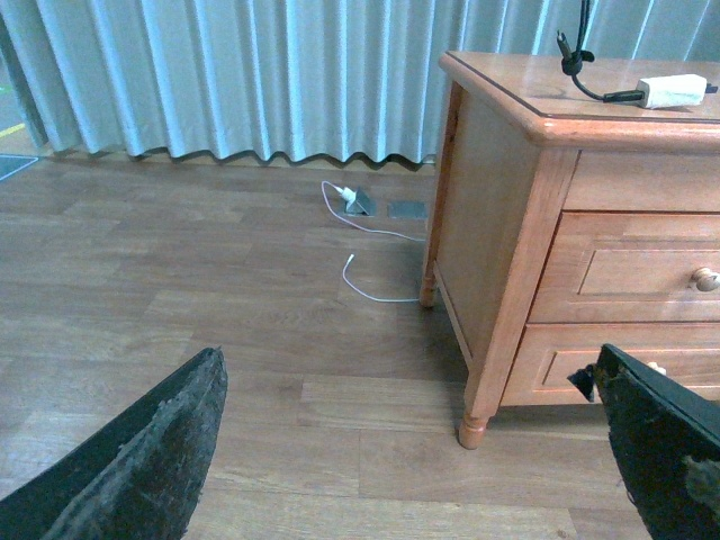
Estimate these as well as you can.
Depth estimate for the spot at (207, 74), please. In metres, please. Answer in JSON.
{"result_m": 1.482}
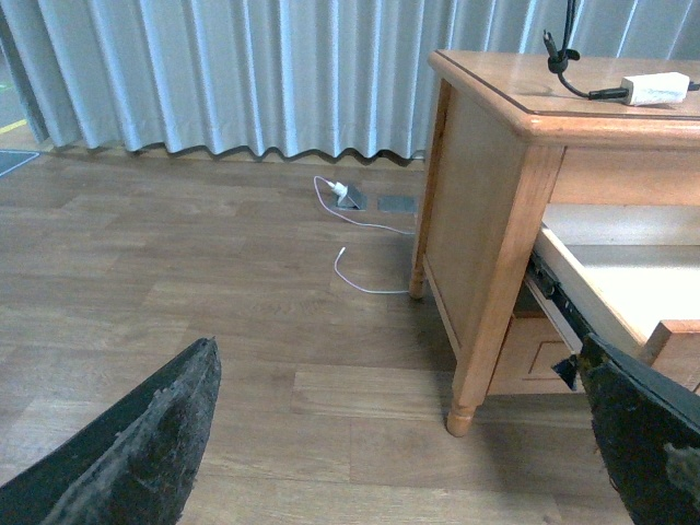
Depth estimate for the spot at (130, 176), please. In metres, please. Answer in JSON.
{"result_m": 1.544}
